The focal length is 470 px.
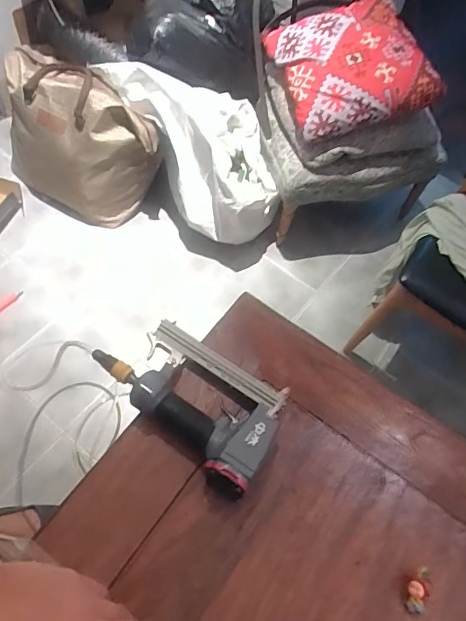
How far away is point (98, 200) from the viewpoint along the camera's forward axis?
163.5cm

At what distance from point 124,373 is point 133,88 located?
3.803 ft

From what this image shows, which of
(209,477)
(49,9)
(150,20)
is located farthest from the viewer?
(49,9)

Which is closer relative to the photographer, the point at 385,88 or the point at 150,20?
the point at 385,88

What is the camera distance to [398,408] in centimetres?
70.3

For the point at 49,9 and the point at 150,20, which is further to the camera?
the point at 49,9

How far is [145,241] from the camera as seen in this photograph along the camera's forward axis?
1707mm

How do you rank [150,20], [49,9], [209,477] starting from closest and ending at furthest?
[209,477]
[150,20]
[49,9]

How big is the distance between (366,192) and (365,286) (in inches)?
13.34

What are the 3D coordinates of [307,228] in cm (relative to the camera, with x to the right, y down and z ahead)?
(27.4, -30.1, 172.5)

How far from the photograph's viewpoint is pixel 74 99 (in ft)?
4.884

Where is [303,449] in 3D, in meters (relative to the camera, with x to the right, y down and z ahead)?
(0.097, 0.191, 0.652)

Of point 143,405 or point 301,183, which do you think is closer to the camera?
point 143,405

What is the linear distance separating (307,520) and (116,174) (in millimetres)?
1314

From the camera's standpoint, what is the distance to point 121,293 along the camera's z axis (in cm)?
162.9

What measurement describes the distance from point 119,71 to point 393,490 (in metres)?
1.443

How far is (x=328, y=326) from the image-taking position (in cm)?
162.6

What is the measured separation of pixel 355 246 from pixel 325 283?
19.1cm

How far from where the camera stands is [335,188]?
4.965 ft

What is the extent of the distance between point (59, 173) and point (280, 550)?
142.0cm

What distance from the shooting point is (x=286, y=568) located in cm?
57.8

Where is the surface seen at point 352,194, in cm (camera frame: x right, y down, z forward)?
(38.8, -37.9, 153.6)

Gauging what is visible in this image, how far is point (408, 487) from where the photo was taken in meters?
0.646
